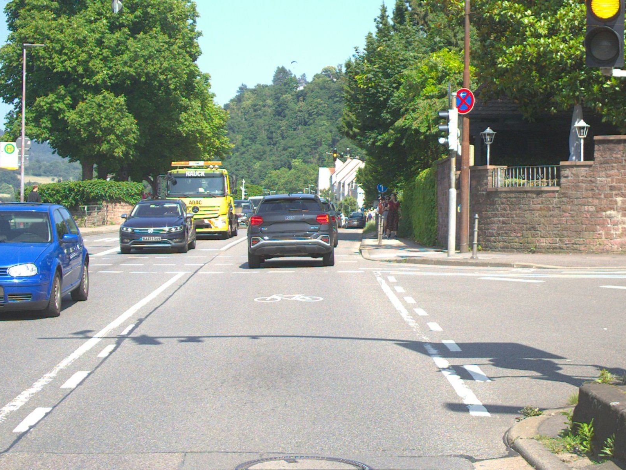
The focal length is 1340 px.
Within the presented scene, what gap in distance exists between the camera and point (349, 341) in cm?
1375

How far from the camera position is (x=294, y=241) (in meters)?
26.6

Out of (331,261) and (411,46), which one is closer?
(331,261)

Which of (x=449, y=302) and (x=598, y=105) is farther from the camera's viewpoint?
(x=598, y=105)

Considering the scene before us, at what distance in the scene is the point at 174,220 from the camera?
36817mm

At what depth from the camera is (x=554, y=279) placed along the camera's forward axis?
859 inches

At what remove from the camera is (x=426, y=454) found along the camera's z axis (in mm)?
8211

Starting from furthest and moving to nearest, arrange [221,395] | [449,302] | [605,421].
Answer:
[449,302]
[221,395]
[605,421]

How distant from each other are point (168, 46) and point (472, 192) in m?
49.1

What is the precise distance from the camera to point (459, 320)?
1566cm

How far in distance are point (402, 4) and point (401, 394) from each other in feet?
152

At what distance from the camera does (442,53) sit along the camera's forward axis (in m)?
45.9

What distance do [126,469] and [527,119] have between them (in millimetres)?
29497

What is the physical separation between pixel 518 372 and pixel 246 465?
168 inches

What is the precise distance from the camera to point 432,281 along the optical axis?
21589 millimetres

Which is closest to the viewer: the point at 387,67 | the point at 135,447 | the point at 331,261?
the point at 135,447

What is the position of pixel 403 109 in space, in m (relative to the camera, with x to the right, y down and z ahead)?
(3.18, -4.38, 47.23)

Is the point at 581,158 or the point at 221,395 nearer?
the point at 221,395

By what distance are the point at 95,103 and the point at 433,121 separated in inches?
1523

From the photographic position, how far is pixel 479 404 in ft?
32.2

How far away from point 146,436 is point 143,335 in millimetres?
5824

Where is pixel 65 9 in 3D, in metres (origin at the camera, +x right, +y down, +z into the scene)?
(-14.50, -13.12, 78.67)

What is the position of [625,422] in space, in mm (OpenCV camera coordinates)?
(1709, 1016, 7336)
